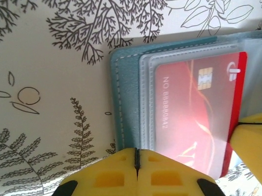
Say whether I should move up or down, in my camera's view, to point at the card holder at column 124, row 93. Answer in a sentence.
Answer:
It has to go up to point at the card holder at column 124, row 93.
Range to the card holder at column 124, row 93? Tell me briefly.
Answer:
Around 8.3 cm.
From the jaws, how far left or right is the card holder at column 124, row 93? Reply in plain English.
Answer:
Roughly 0.6 cm to the left for the card holder at column 124, row 93.
